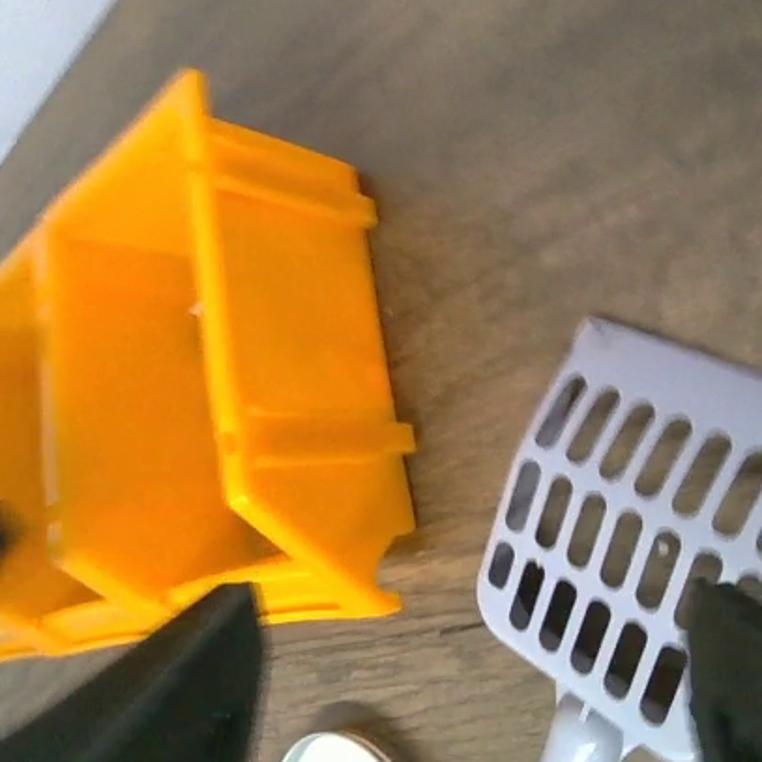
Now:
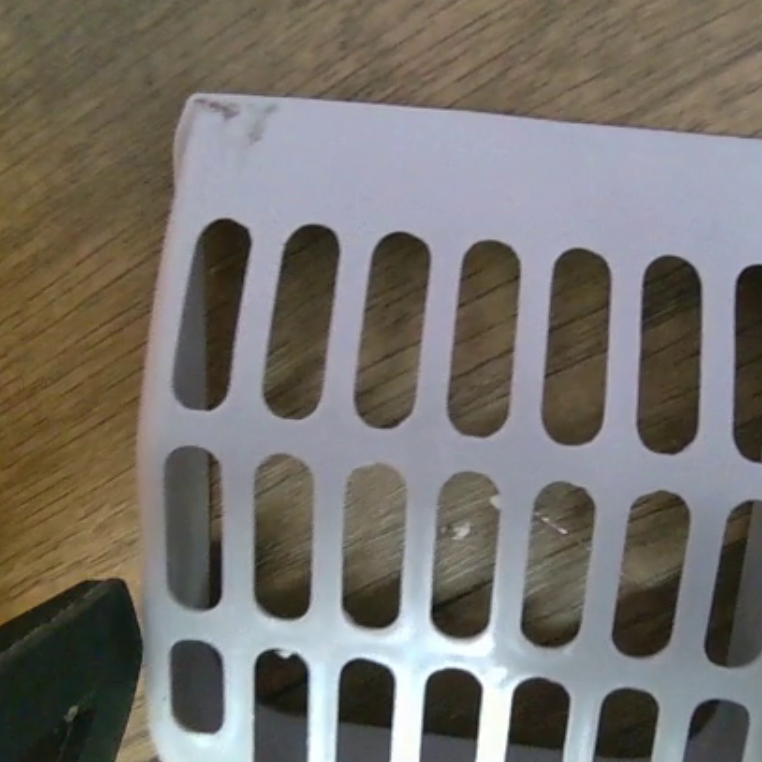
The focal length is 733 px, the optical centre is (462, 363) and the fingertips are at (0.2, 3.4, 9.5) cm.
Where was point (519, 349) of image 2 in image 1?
[676, 465]
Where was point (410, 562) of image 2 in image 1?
[598, 542]
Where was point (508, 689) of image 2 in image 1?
[622, 622]
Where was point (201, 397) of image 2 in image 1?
[544, 443]
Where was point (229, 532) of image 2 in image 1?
[535, 502]
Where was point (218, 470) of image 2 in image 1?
[539, 475]
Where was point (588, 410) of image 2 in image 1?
[696, 504]
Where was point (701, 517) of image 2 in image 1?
[727, 572]
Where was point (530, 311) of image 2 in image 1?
[687, 450]
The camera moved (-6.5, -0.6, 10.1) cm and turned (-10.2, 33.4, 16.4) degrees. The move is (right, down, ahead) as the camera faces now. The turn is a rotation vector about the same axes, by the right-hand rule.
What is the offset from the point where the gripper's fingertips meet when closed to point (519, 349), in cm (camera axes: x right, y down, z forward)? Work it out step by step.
Match in image 1: (676, 465)
Lens distortion: small
Without the rotation = (676, 465) rotated by (10.2, -33.4, -16.4) degrees = (242, 330)
Parallax in x = 242 - 519 = -277 px
Pixels from centre = 242 - 462 = -220 px
Depth = (focal length · move right - pixels from centre · move ahead) / parallax = (733 · (-6.5) - (-220) · 10.1) / (-277) = (-4764.5 - (-2222)) / (-277) = -2542.5 / (-277) = 9.2 cm
Right of the camera = (x - centre x) · depth / focal length = (519 - 462) · 9.2 / 733 = 0.7 cm
Down from the camera = (y - centre y) · depth / focal length = (349 - 363) · 9.2 / 733 = -0.2 cm
Offset = (right, down, depth) - fingertips = (0.7, -0.2, 9.2) - (0.2, 3.4, 9.5) = (0.5, -3.6, -0.3) cm
Is that point where the fingertips would close? no
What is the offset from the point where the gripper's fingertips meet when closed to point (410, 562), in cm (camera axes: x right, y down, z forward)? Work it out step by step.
Match in image 1: (598, 542)
Lens distortion: small
Without the rotation = (598, 542) rotated by (10.2, -33.4, -16.4) degrees = (189, 429)
Parallax in x = 189 - 410 = -221 px
Pixels from centre = 189 - 462 = -273 px
Depth = (focal length · move right - pixels from centre · move ahead) / parallax = (733 · (-6.5) - (-273) · 10.1) / (-221) = (-4764.5 - (-2757.3)) / (-221) = -2007.2 / (-221) = 9.1 cm
Right of the camera = (x - centre x) · depth / focal length = (410 - 462) · 9.1 / 733 = -0.6 cm
Down from the camera = (y - centre y) · depth / focal length = (562 - 363) · 9.1 / 733 = 2.5 cm
Offset = (right, down, depth) - fingertips = (-0.6, 2.5, 9.1) - (0.2, 3.4, 9.5) = (-0.8, -0.9, -0.4) cm
Is that point where the fingertips would close? maybe
